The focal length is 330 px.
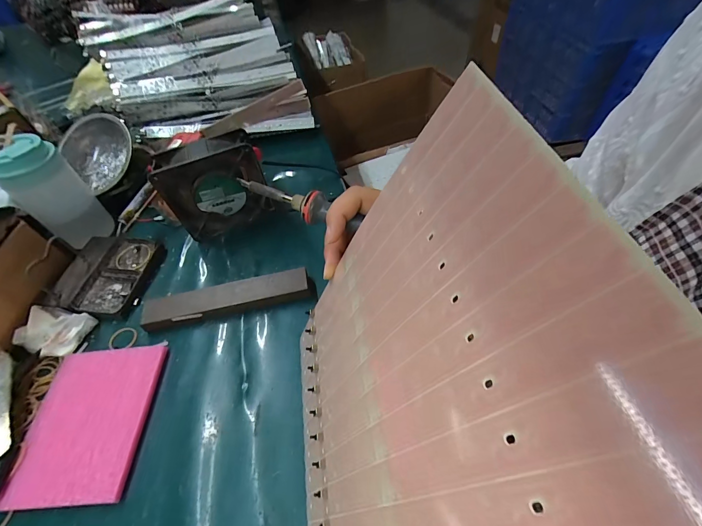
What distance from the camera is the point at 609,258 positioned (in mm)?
88

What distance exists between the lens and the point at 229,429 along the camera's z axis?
303mm

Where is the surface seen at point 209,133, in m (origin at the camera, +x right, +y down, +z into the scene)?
(-0.242, -0.221, 0.560)

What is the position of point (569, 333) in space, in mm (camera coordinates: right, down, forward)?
(62, 20, 92)

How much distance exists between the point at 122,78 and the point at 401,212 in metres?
0.61

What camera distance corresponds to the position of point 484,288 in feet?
0.40

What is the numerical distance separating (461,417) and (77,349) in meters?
0.43

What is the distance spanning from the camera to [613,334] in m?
0.08

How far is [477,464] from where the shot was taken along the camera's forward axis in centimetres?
11.1

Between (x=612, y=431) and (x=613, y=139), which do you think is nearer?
(x=612, y=431)

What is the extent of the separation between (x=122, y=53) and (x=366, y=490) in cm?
72.2

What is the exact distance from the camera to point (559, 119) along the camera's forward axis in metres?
1.43

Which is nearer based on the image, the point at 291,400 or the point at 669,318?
the point at 669,318

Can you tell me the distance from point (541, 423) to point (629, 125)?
25.2 cm

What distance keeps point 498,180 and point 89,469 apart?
38.8 cm

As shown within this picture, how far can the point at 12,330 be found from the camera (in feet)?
1.22

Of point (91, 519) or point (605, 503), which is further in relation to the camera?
point (91, 519)

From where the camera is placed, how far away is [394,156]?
0.85 meters

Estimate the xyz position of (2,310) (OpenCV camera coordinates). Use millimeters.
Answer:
(-388, 53, 365)

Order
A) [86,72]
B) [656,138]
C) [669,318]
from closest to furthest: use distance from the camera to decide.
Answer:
[669,318] → [656,138] → [86,72]

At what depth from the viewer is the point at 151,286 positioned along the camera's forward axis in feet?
1.36

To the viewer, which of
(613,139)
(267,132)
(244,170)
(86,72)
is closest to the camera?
(613,139)

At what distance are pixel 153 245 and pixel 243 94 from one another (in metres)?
0.32
